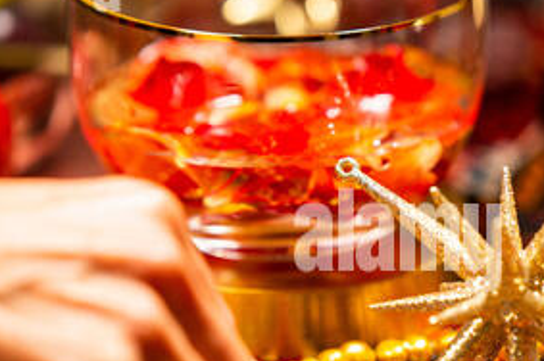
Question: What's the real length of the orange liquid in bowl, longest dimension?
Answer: about 11.4 cm

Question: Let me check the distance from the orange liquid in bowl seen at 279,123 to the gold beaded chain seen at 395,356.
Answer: about 7.5 cm

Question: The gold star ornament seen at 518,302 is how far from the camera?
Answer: about 45.0 cm

